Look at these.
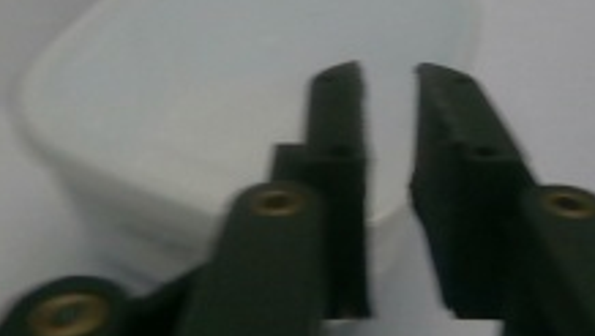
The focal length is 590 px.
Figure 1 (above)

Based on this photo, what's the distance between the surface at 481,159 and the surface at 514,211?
8 mm
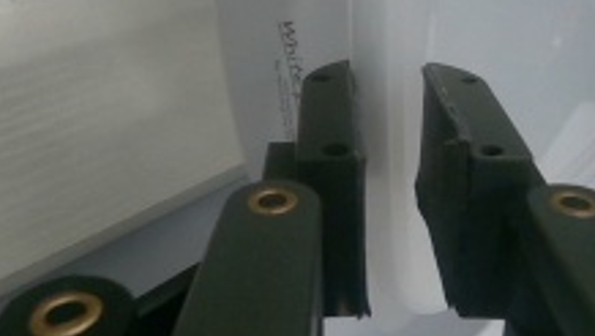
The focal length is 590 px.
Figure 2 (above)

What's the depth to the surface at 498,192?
79 mm
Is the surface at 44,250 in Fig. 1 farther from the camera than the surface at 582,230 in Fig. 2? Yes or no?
Yes
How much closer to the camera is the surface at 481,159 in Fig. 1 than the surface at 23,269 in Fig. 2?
84 mm
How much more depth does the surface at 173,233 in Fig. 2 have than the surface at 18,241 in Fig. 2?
29 mm
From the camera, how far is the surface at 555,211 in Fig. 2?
72 mm
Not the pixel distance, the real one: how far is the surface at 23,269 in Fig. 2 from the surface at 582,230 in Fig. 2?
144 mm
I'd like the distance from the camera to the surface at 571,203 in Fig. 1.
75 mm
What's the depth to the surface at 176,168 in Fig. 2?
193 mm
